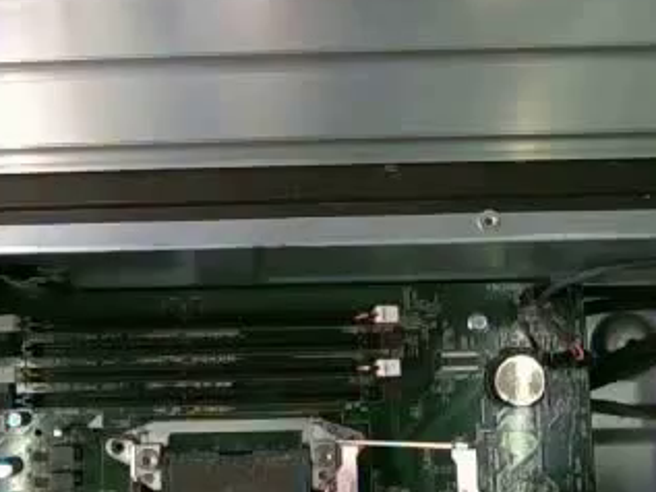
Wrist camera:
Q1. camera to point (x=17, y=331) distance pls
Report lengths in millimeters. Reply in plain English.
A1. Looking through the camera, point (x=17, y=331) is about 307 millimetres away.

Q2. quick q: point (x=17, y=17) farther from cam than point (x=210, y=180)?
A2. yes

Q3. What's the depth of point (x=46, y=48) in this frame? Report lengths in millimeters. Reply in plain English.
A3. Relative to the camera, point (x=46, y=48) sits at a depth of 366 millimetres.

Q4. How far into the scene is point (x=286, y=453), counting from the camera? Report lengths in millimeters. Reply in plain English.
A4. Along the camera's viewing axis, point (x=286, y=453) is 320 millimetres out.

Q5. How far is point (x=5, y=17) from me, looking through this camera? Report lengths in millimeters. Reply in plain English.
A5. From the lens, point (x=5, y=17) is about 366 millimetres away.

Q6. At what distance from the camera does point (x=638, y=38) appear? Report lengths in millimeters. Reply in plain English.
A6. The distance between the lens and point (x=638, y=38) is 392 millimetres.

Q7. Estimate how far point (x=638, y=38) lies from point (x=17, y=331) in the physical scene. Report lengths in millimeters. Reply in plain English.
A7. From point (x=17, y=331) to point (x=638, y=38) it is 299 millimetres.

